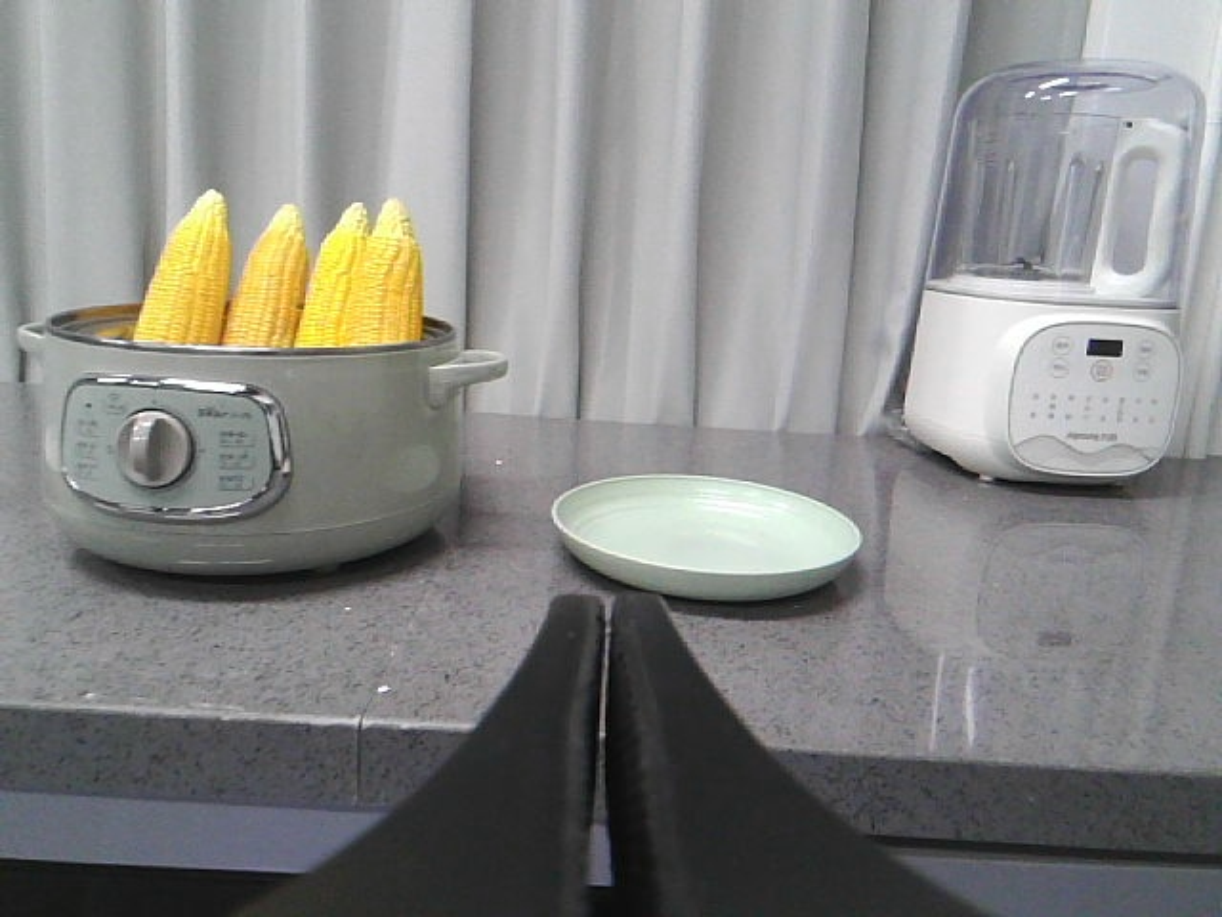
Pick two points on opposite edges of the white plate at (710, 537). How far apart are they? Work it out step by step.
Actual size ~ 18.8 cm
Edge pixels: (559, 528), (858, 547)
Apparent size = sqrt((858 - 559)**2 + (547 - 528)**2) = 300 px
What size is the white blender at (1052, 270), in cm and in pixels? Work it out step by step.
Actual size ~ 36.1 cm
Edge pixels: (1035, 480), (1069, 63)
Apparent size = sqrt((1069 - 1035)**2 + (480 - 63)**2) = 418 px
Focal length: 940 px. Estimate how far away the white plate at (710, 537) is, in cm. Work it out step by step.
Depth = focal length * actual size / apparent size = 940 * 18.8 / 300 = 58.9 cm
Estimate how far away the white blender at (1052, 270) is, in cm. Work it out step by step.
Depth = focal length * actual size / apparent size = 940 * 36.1 / 418 = 81.2 cm
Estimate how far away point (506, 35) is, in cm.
94.9
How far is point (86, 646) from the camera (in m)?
0.452
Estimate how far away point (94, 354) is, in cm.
49.4
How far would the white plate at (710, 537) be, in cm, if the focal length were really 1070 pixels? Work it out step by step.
Depth = focal length * actual size / apparent size = 1070 * 18.8 / 300 = 67.1 cm
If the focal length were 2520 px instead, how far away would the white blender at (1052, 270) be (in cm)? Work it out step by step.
Depth = focal length * actual size / apparent size = 2520 * 36.1 / 418 = 217.6 cm
